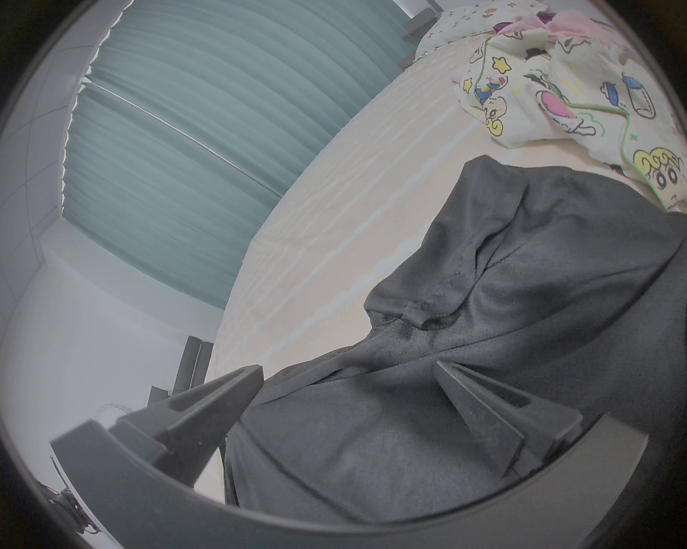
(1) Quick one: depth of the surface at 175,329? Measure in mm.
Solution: The distance between the lens and the surface at 175,329 is 1531 mm.
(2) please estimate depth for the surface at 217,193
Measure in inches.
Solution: Along the camera's viewing axis, the surface at 217,193 is 48.3 in out.
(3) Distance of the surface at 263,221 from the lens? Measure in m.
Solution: The camera is separated from the surface at 263,221 by 1.475 m.
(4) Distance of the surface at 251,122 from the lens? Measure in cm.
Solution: The surface at 251,122 lies at roughly 95.6 cm from the camera.
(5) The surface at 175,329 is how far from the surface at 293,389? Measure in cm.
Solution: As the crow flies, the surface at 293,389 to the surface at 175,329 is 227.3 cm.
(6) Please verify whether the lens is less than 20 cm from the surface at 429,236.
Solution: Yes.
